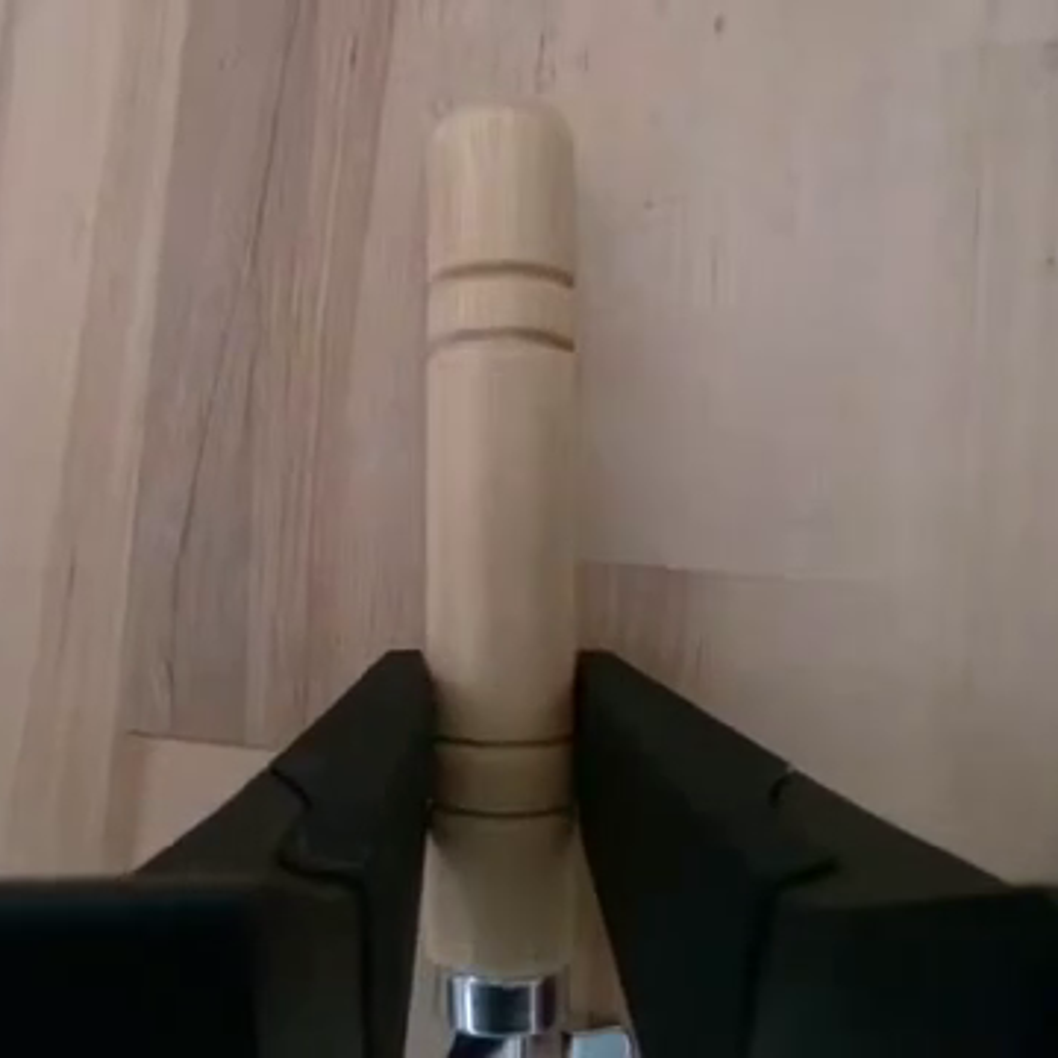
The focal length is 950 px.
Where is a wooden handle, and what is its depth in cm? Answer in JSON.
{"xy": [501, 706], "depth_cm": 9.8}
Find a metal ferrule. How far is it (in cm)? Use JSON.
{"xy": [495, 1009], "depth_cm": 9.7}
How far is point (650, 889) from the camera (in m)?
0.08
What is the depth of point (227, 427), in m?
0.12
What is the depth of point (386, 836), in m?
0.07
